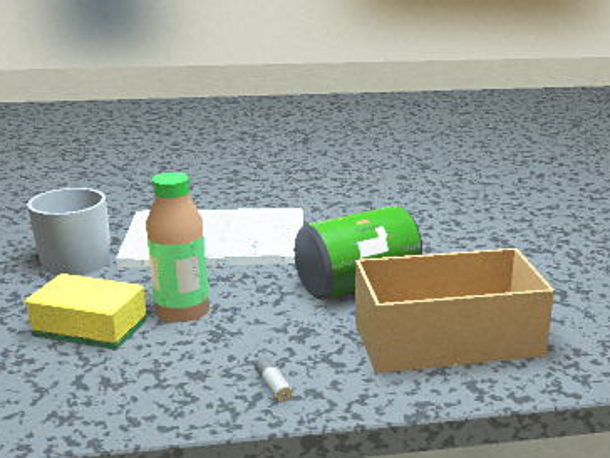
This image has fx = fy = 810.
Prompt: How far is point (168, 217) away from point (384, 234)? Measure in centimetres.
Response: 20.4 cm.

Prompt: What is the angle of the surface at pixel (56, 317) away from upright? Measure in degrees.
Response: 0 degrees.

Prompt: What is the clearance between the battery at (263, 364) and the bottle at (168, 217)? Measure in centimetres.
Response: 10.9 cm.

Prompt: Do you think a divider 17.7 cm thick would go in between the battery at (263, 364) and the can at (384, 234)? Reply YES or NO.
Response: NO.

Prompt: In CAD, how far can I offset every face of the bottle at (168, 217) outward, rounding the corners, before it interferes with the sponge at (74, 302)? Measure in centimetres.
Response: 1.1 cm.

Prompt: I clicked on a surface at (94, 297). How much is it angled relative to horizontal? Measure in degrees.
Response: 0 degrees.

